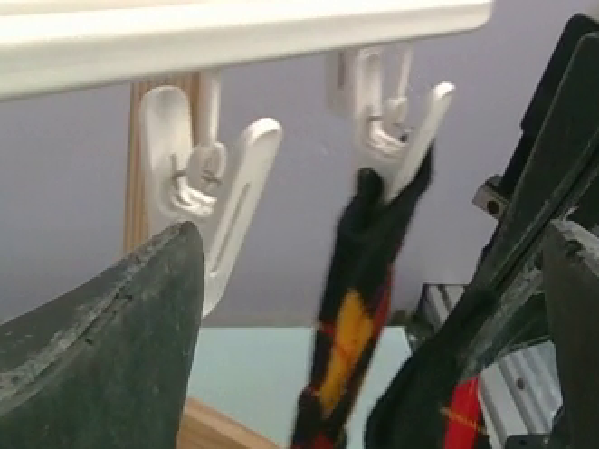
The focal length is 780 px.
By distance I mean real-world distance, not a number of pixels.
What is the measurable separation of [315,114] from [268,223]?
0.123m

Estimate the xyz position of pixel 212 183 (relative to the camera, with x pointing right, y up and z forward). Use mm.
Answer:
(-19, 9, 176)

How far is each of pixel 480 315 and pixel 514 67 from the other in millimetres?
526

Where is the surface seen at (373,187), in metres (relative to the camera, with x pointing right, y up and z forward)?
(0.022, 0.011, 0.225)

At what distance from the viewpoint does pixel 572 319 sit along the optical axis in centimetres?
12.3

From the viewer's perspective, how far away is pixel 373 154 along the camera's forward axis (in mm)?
222

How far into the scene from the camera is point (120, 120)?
0.705 meters

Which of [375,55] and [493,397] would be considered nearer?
[375,55]

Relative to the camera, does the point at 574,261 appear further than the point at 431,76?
No

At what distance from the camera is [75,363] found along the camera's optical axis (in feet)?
0.298

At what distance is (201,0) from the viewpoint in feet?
0.483

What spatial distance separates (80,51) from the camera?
0.420ft

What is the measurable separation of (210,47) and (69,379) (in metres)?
0.076

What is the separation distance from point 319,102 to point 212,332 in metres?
0.239

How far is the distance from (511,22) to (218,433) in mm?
433

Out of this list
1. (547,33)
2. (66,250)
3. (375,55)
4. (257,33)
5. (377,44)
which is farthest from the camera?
(66,250)

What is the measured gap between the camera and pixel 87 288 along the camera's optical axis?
0.113 meters

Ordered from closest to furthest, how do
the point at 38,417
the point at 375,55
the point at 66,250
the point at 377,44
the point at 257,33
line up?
the point at 38,417, the point at 257,33, the point at 377,44, the point at 375,55, the point at 66,250

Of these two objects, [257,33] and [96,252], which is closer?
[257,33]

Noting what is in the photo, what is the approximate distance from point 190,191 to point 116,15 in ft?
0.173

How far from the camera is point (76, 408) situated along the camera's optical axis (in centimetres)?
9.1

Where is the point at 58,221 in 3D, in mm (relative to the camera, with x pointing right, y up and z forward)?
(-222, 5, 755)

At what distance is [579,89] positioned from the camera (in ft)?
0.842
